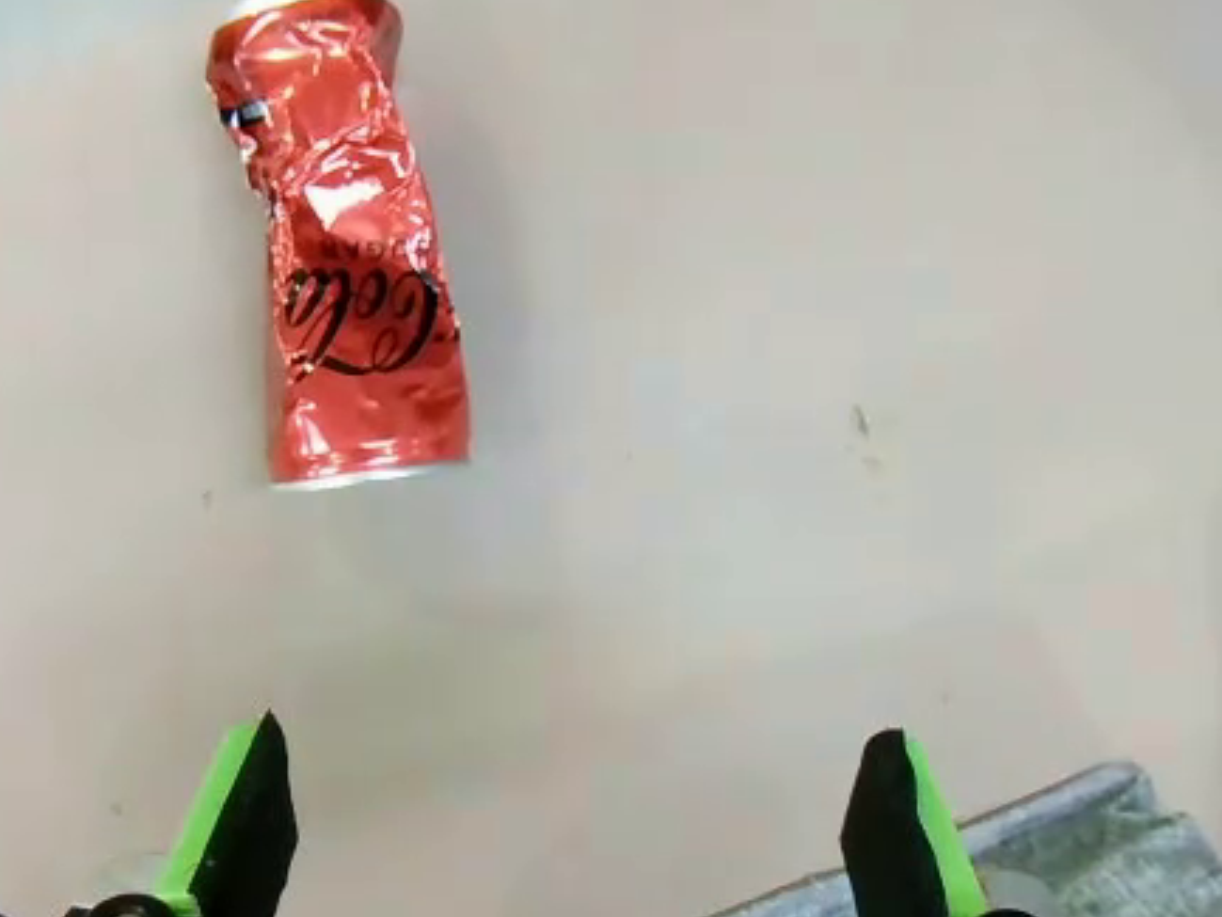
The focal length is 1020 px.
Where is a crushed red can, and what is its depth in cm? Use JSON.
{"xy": [365, 359], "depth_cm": 24.4}
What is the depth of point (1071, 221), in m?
0.301
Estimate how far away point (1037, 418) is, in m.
0.303
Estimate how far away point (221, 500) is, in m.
0.286
